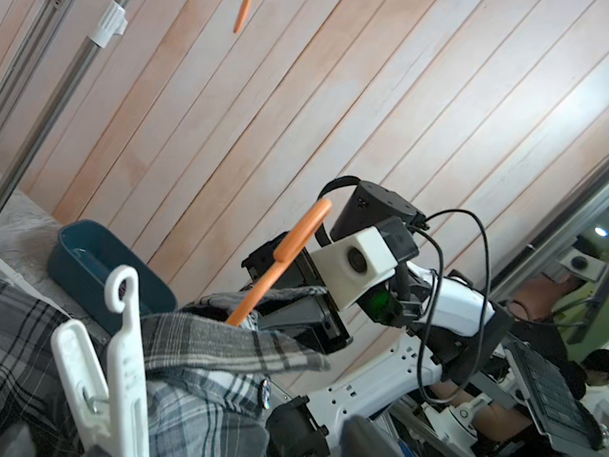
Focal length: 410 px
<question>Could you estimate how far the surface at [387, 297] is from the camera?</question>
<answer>455 millimetres</answer>
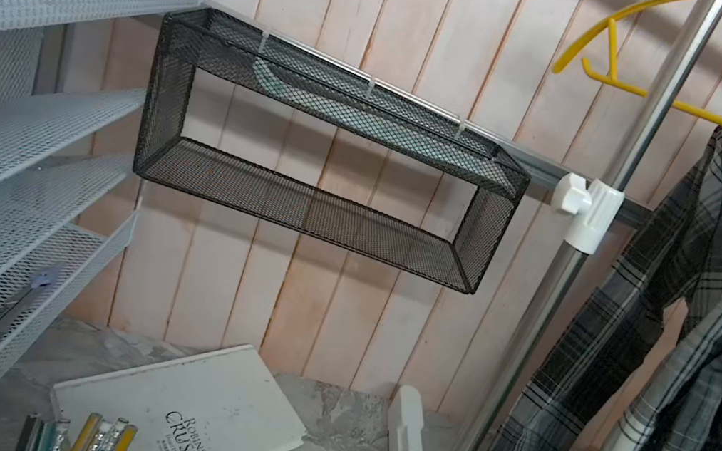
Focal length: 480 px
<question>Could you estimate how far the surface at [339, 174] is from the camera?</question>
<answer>589 millimetres</answer>
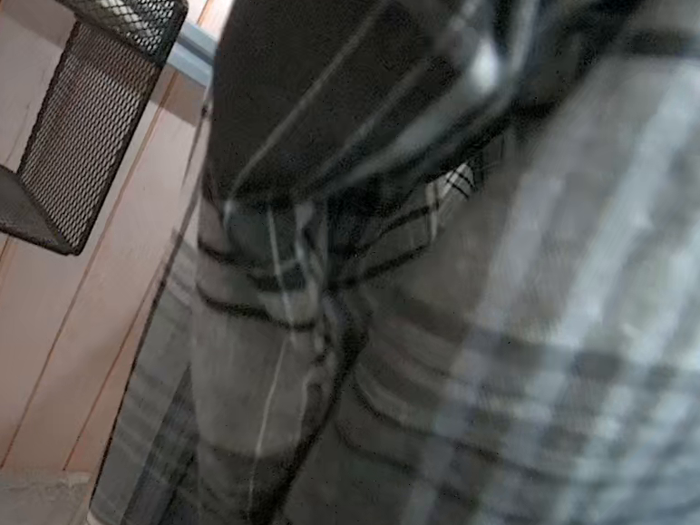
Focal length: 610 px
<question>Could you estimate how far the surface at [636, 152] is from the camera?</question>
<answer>73 millimetres</answer>
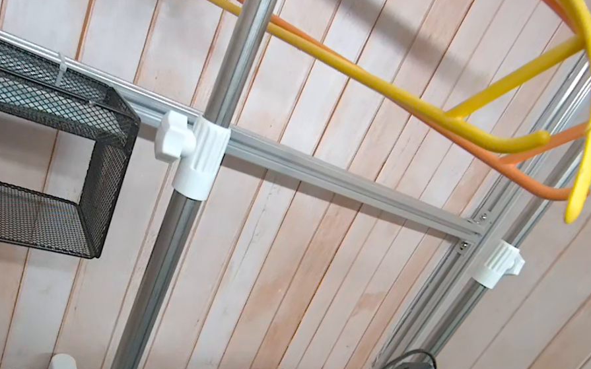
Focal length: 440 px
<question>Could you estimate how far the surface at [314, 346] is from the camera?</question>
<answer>824 millimetres</answer>
